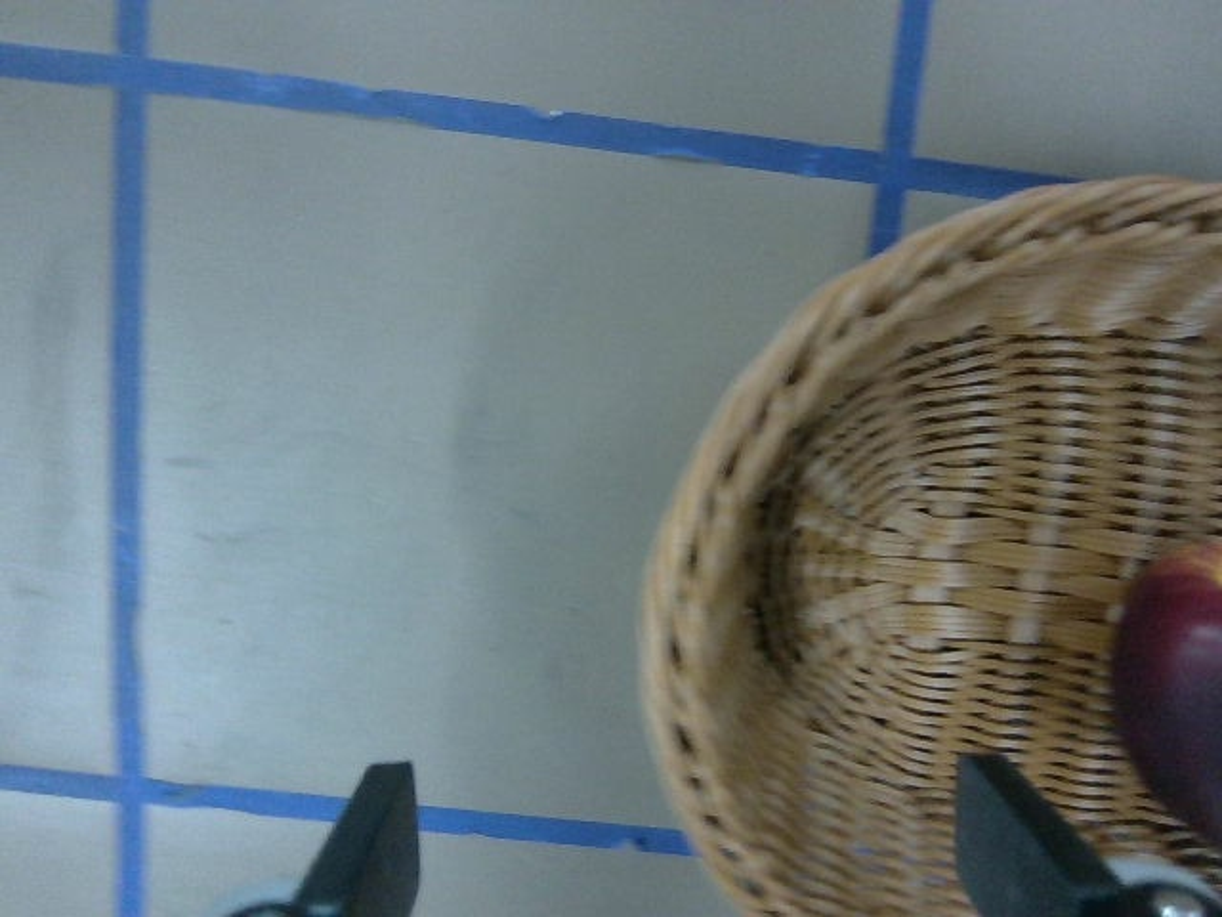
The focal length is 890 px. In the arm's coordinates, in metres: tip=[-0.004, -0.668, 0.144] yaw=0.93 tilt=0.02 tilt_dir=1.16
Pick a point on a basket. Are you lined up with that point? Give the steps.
Basket: at (927, 495)
Where the gripper would land: (649, 618)
Error right in the image: about 0.092 m
Error up in the image: about 0.030 m
Image right, in the arm's axes = (cos(yaw), sin(yaw)) = (cos(0.93), sin(0.93)) = (0.598, 0.802)
Image up, in the arm's axes = (-sin(yaw), cos(yaw)) = (-0.802, 0.598)
Move = error right * image right + error up * image up = 0.092 * (0.598, 0.802) + 0.030 * (-0.802, 0.598) = (0.031, 0.092) m
Goal = tip + move = (-0.004, -0.668) + (0.031, 0.092) = (0.027, -0.576) m
Length of the move = sqrt(0.031^2 + 0.092^2) = 0.097 m
Lined up (within 0.02 m)? 0.097 >= 0.02, so no
